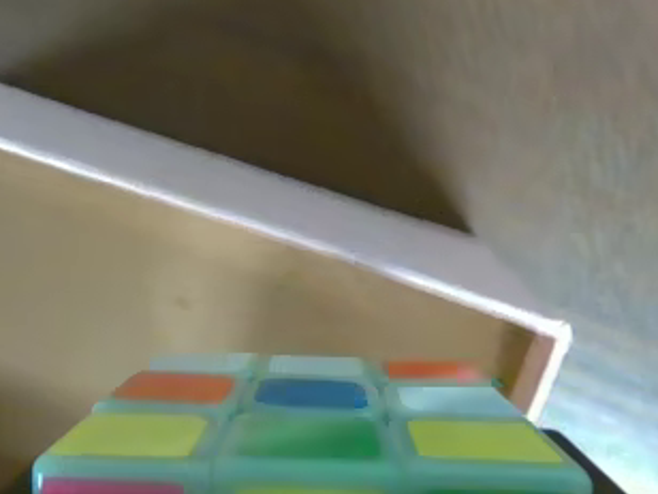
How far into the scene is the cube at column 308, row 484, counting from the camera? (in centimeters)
6.7 cm or so.
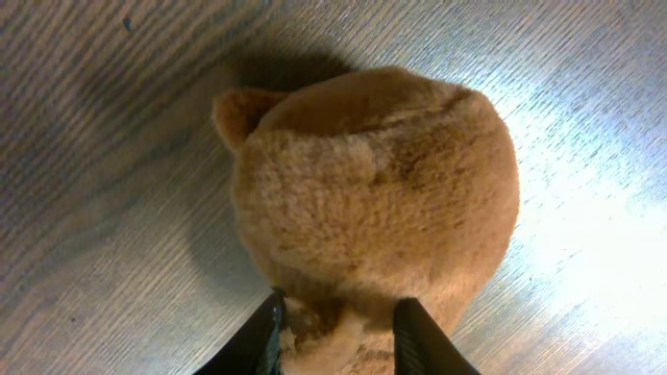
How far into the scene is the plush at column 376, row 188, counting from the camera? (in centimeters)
8.7 cm or so.
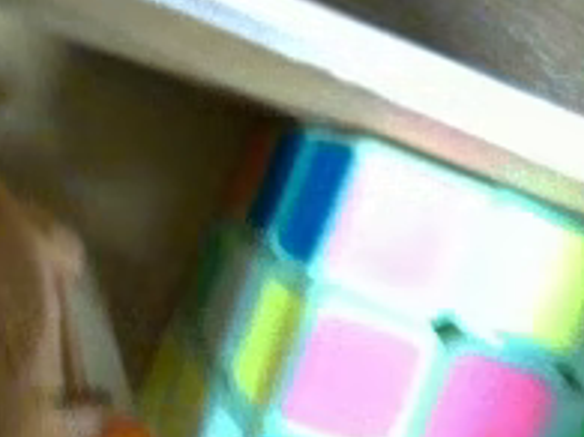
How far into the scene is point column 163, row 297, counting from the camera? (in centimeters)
17.6 cm or so.
